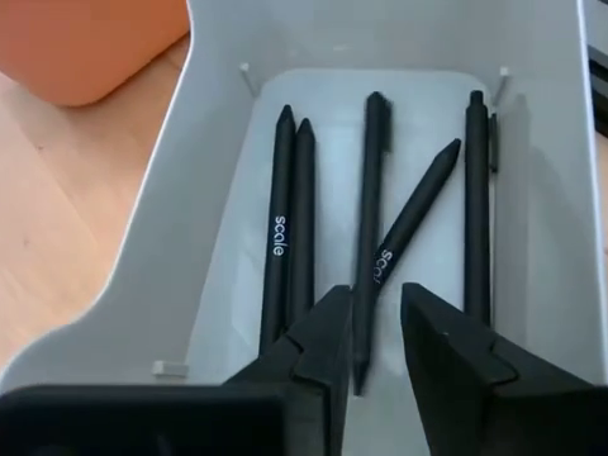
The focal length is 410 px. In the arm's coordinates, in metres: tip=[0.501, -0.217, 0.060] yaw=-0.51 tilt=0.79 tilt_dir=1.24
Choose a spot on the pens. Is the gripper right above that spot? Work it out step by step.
Pens: pixel (370, 202)
Where the gripper would land: (387, 336)
Offset right in the picture: about -0.005 m
Offset up in the picture: about 0.056 m
Picture right, in the arm's axes = (cos(yaw), sin(yaw)) = (cos(-0.51), sin(-0.51)) = (0.873, -0.488)
Picture up, in the arm's axes = (-sin(yaw), cos(yaw)) = (0.488, 0.873)
Move = offset right * picture right + offset up * picture up = -0.005 * (0.873, -0.488) + 0.056 * (0.488, 0.873) = (0.023, 0.051) m
Goal = tip + move = (0.501, -0.217) + (0.023, 0.051) = (0.524, -0.166) m
Length of the move = sqrt(0.023^2 + 0.051^2) = 0.056 m
Lined up (within 0.02 m)? 0.056 >= 0.02, so no
